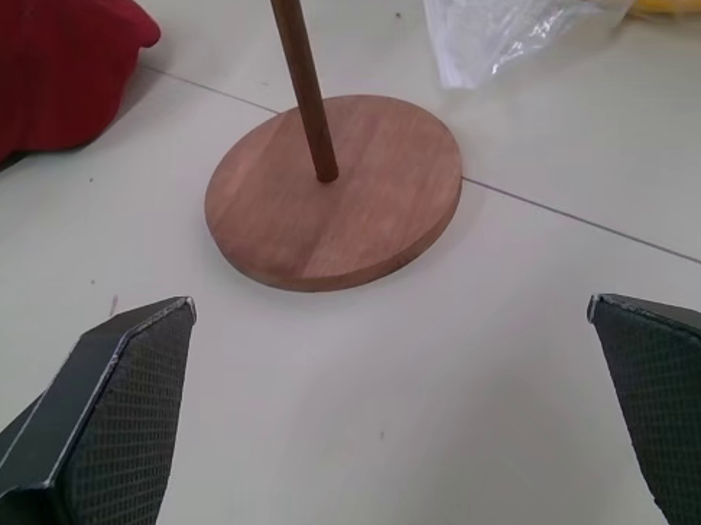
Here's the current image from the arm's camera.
From the camera's viewpoint, is the point at 138,246 closer in than the point at 630,370? (Y/N) N
Distance from the point at 630,370 to the point at 168,216? Roughly is fine. Tell me briefly. Around 29 centimetres.
what is distance of the point at 333,167 to the camera
Roughly is fine. Tell me briefly. Maybe 31 centimetres.
please estimate depth for the point at 379,394
Roughly is fine. Tell me briefly. The depth is 23 centimetres.
Does the point at 126,57 lie farther from the camera than the point at 168,216? (Y/N) Y
Estimate the camera's range to the point at 594,318. Roughly is fine. Tell me briefly. I'd estimate 10 centimetres.
Measure the point at 379,394 to the point at 126,57, straight line. Roughly is fine. Tell me briefly. About 31 centimetres, straight-line.
Could you work out the distance between the point at 138,246 and the point at 594,318? Roughly is fine. Tell me briefly. Roughly 27 centimetres.
